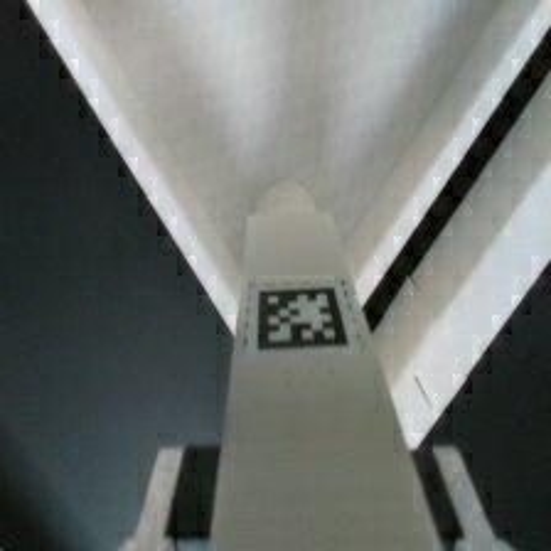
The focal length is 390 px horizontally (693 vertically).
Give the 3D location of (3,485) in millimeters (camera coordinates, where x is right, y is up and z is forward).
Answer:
(-134, -59, 189)

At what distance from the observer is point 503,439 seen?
202mm

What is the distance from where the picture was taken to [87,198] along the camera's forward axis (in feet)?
0.55

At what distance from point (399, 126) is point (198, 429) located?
0.403 feet

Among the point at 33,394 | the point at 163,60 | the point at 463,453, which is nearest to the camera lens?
the point at 163,60

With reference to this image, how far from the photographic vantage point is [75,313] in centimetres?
17.5

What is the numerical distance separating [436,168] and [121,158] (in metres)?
0.13

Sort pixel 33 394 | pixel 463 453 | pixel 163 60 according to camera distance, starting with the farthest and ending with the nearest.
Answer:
pixel 463 453, pixel 33 394, pixel 163 60

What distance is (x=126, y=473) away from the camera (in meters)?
0.19

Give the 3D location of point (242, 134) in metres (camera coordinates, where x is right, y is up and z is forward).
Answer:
(-0.016, 0.032, 0.163)

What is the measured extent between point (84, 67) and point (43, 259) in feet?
0.22

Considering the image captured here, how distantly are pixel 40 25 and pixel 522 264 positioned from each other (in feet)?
0.65

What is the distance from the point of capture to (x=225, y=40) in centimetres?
15.6

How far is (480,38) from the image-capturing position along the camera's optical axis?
16.2cm

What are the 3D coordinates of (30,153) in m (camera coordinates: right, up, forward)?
(-0.103, 0.027, 0.162)

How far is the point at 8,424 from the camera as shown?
18.3 centimetres

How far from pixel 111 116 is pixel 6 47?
6.0cm

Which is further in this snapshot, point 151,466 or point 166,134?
point 151,466

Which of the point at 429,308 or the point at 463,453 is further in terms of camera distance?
the point at 463,453

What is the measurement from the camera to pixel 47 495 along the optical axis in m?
0.19

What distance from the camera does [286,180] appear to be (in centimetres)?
16.8

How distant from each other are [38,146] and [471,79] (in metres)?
0.18

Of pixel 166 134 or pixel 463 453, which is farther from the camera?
pixel 463 453
